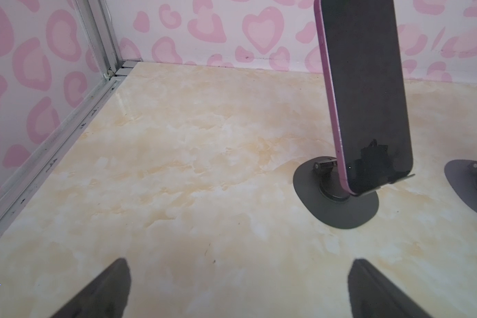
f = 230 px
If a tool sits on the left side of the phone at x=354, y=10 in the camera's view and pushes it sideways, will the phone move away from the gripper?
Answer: yes
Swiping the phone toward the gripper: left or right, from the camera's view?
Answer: left
